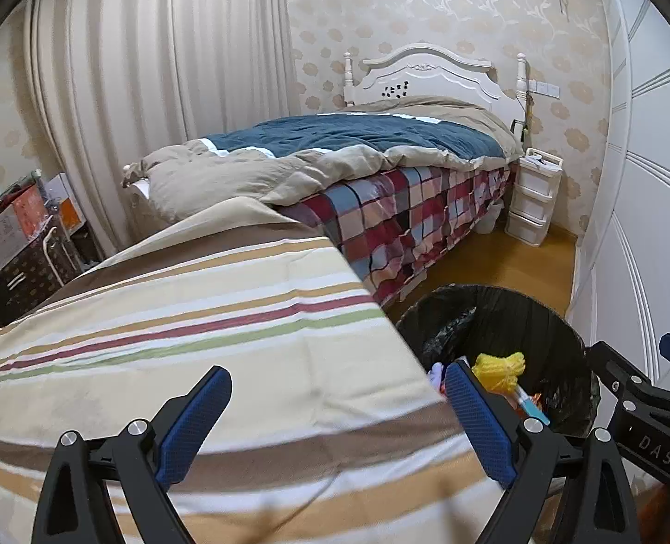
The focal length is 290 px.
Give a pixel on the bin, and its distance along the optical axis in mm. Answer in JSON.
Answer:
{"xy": [518, 312], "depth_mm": 343}

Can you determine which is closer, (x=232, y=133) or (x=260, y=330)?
(x=260, y=330)

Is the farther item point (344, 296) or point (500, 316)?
point (500, 316)

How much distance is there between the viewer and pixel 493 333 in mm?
360

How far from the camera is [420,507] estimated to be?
108 mm

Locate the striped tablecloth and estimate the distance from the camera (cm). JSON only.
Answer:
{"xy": [194, 330], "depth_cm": 23.1}

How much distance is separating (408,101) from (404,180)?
1463 mm

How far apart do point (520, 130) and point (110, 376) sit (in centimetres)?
219.1

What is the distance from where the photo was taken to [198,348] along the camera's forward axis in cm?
21.5

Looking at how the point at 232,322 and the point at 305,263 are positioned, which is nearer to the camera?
the point at 232,322

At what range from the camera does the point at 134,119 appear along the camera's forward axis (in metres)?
1.299

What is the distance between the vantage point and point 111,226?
1453 millimetres

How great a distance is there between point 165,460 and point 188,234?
33.2 centimetres

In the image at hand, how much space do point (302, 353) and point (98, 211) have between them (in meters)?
1.945

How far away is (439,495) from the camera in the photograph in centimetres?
11.3

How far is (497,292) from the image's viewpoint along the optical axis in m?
0.358

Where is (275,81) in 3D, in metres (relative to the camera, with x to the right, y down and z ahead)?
(-0.493, -1.615, 1.976)

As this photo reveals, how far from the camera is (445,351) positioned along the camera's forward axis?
35.0 centimetres

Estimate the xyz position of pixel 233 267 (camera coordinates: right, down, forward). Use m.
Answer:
(-0.115, -0.006, 0.309)
